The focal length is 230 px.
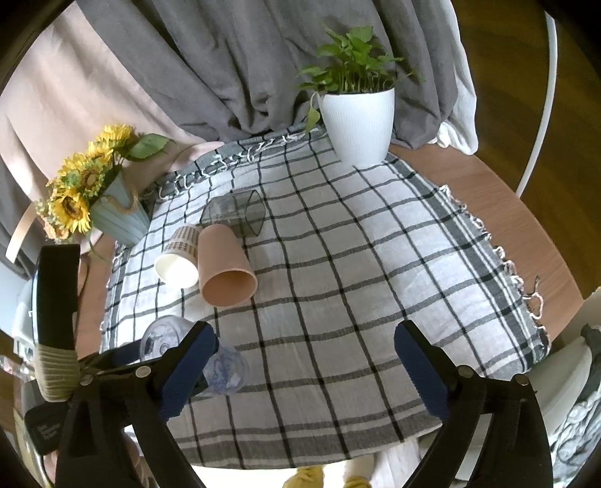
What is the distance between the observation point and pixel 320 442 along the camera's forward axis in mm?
186

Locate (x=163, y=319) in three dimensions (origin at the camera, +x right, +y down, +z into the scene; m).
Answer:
(-0.122, 0.055, 0.173)

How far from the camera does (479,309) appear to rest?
8.66 inches

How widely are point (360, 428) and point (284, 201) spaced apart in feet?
1.183

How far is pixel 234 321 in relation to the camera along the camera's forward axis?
291mm

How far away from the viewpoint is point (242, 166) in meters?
0.493

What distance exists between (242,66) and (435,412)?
55.9 centimetres

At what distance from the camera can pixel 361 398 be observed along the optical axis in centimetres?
20.6

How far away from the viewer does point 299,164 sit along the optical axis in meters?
0.456

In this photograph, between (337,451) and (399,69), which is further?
(399,69)

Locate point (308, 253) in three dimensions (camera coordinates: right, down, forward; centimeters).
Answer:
(0.9, -0.5, 32.5)

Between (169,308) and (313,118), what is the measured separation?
38.8 cm

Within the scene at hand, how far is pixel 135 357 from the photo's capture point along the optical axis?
0.159 meters

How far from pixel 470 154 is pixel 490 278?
0.328 meters

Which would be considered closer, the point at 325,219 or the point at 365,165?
the point at 325,219

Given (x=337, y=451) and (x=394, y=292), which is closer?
(x=337, y=451)

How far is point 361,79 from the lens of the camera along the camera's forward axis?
0.998 feet
